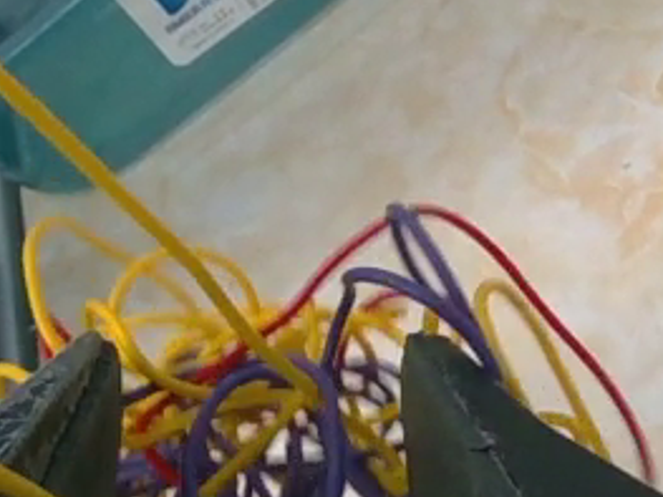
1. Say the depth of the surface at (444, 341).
13.9 cm
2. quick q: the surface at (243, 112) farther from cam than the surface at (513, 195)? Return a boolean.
true
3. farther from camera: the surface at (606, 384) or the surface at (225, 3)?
the surface at (225, 3)
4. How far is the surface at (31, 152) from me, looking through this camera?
43.4 cm
